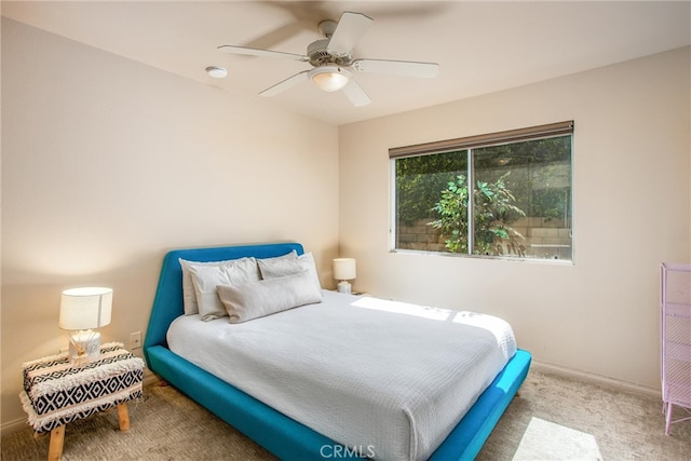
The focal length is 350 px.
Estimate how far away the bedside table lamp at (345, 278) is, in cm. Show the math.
Edges: (345, 257), (346, 294)
True size: about 41.4 cm
Size in the image = sqrt((346 - 345)^2 + (294 - 257)^2) = 37 px
Distance from the camera = focal length * true size / size in the image = 350 * 41.4 / 37 = 391.6 cm
